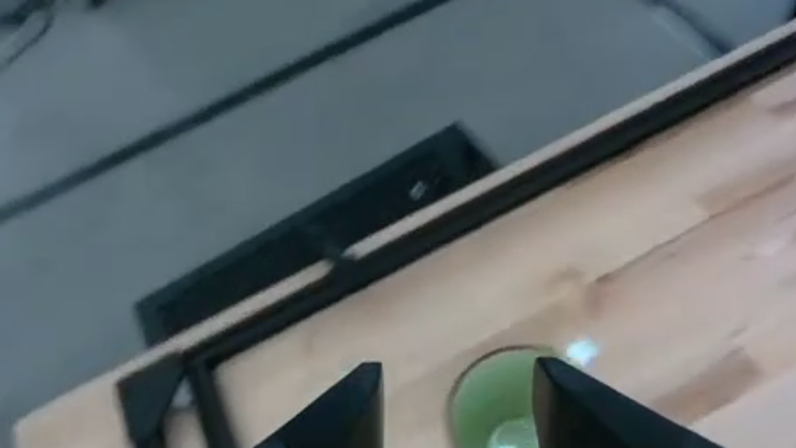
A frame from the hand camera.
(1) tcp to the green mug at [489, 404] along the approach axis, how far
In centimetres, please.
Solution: 19.8 centimetres.
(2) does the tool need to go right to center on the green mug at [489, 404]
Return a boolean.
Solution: True
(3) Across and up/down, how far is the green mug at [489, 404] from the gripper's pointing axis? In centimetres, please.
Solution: 4.0 centimetres right, then 12.6 centimetres down.
